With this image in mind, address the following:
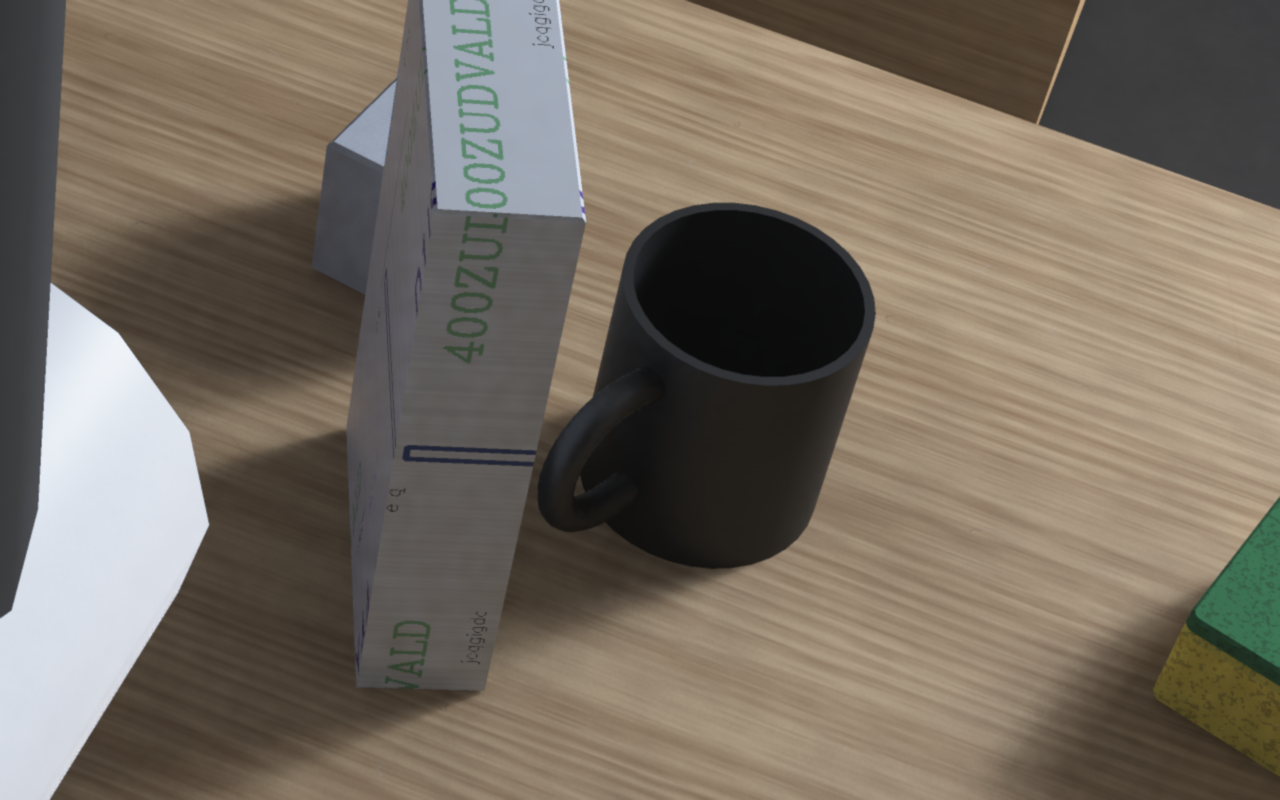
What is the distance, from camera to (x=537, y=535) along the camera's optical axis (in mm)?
807

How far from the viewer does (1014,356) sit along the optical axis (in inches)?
35.09

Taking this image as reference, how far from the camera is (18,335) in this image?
437 millimetres

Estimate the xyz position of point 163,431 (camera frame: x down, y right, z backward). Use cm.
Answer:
(0.6, -8.7, -52.6)

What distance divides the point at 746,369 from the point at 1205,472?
5.74 inches

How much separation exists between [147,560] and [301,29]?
0.442m

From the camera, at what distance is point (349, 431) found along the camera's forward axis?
81.2 centimetres

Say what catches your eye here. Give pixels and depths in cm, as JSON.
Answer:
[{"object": "box", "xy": [458, 333], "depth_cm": 66.5}]

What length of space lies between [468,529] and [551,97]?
4.54 inches

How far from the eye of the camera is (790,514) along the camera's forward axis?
0.806 metres

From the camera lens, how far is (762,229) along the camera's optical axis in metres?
0.806

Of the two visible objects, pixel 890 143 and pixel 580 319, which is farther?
pixel 890 143

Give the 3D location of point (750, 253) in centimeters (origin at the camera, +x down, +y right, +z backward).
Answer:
(-4.1, 3.1, -81.3)

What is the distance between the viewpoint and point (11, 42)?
39.0 cm

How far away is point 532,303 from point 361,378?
135 millimetres

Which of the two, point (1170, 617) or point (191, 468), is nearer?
point (191, 468)

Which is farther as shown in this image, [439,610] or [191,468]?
[439,610]

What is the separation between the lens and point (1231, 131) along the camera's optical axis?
2.048m
